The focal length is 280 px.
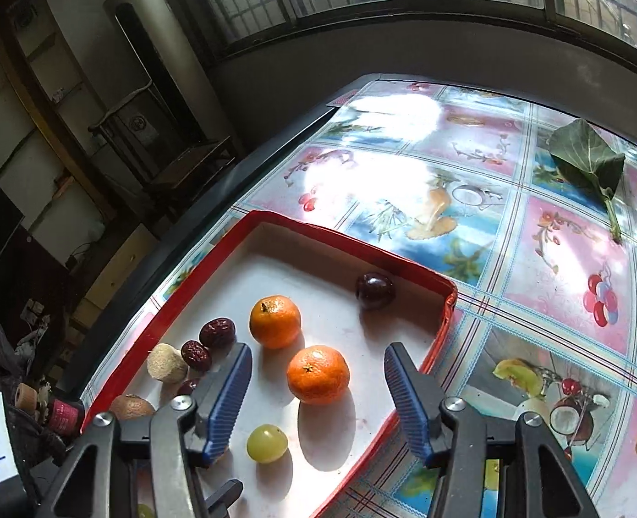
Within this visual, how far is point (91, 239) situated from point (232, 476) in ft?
6.733

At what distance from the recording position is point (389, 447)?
0.135 meters

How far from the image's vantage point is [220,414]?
0.071 metres

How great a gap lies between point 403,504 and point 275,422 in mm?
98

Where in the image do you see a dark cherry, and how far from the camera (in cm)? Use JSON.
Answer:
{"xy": [374, 290], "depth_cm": 17.8}

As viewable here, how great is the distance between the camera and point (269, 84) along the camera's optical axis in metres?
1.377

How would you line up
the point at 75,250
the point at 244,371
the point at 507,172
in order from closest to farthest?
the point at 244,371, the point at 507,172, the point at 75,250

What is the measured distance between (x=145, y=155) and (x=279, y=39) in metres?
0.950

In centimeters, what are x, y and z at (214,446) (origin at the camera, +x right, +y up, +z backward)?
(-2.9, -5.1, -6.1)

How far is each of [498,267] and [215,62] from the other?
2.002 meters

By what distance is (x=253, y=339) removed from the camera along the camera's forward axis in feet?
0.676

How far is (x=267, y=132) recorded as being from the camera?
167.3cm

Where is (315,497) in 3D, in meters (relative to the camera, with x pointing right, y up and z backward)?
(-0.002, -0.140, -0.122)

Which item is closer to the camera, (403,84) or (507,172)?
(507,172)

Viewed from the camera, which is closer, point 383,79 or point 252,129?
point 383,79

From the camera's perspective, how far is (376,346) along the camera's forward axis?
0.573 feet

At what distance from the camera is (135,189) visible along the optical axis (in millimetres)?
1429

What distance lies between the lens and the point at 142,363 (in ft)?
0.696

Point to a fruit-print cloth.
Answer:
[562, 269]

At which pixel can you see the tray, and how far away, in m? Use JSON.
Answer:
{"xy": [449, 298], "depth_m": 0.151}
